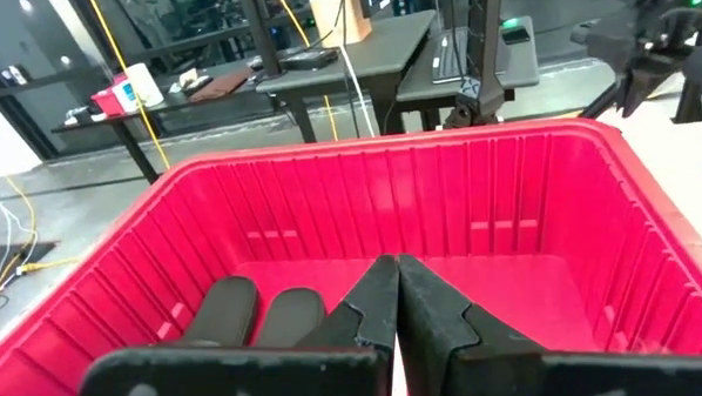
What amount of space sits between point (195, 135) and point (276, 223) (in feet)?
12.843

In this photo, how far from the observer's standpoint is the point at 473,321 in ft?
0.211

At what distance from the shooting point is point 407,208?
1.751 ft

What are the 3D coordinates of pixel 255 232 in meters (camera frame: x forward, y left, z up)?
(0.618, 0.155, -0.055)

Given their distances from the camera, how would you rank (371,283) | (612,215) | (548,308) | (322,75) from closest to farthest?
1. (371,283)
2. (612,215)
3. (548,308)
4. (322,75)

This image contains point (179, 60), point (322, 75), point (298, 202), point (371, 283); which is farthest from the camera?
point (179, 60)

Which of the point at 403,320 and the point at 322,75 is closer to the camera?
the point at 403,320

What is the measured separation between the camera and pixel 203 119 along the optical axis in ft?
13.092

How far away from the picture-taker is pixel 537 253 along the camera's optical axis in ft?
1.754

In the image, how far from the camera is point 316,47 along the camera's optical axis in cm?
127.6

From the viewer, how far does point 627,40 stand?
403 mm

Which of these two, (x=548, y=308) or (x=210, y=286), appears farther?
(x=210, y=286)

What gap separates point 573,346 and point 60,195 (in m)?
4.610

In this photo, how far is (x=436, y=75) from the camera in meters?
1.039

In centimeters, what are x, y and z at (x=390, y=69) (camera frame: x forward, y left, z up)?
(101.7, -10.5, 34.1)

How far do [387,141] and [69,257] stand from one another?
10.205 ft

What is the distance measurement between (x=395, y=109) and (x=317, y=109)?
2.534 metres

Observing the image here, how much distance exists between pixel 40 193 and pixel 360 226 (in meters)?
4.731

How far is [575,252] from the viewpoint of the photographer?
0.471 m

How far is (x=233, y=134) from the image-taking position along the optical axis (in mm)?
3874

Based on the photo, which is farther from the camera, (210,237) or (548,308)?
(210,237)

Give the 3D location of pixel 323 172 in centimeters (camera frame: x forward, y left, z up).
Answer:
(52.6, 3.8, 3.5)

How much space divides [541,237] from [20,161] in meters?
6.148
